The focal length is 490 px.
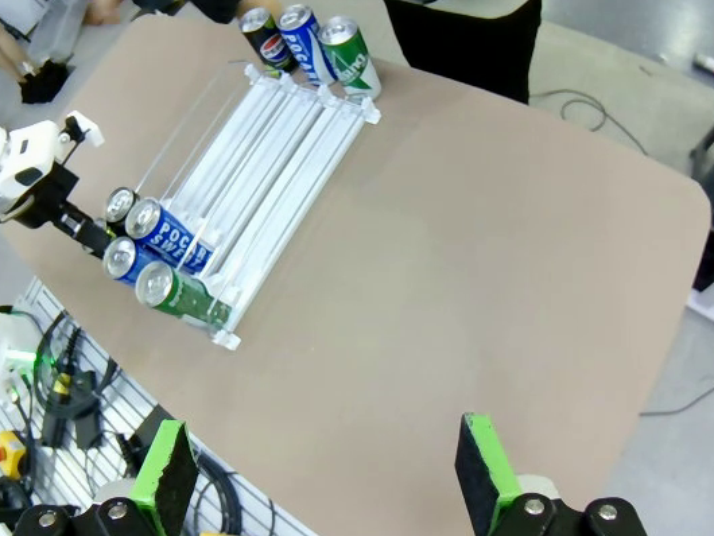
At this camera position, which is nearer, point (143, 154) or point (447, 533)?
point (447, 533)

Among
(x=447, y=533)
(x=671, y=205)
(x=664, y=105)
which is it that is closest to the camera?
(x=447, y=533)

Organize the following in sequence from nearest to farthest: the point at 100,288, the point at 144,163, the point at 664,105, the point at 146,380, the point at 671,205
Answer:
the point at 671,205
the point at 146,380
the point at 100,288
the point at 144,163
the point at 664,105

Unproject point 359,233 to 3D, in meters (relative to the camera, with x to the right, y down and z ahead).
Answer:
(0.003, -0.043, 0.616)

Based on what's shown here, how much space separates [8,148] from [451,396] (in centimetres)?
56.1

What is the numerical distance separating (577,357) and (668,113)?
1454 millimetres

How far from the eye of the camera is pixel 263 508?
2.230 ft

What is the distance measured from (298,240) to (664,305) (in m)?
0.461

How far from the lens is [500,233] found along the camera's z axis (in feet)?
1.852

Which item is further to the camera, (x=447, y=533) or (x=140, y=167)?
(x=140, y=167)

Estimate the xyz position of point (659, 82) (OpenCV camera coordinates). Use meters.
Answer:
(1.129, -0.687, 1.493)

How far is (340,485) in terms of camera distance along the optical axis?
0.522m

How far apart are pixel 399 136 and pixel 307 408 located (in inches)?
14.63

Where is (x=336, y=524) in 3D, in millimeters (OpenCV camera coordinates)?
(-22, 293, 508)

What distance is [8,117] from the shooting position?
2.658 metres

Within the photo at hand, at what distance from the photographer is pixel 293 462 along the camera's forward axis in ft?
1.790

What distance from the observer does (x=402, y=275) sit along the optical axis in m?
0.583

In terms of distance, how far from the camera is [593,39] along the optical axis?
162.0cm

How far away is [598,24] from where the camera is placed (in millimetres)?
1633

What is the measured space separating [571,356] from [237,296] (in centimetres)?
41.6

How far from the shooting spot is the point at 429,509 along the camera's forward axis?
1.599 ft

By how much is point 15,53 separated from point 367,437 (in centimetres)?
309.3
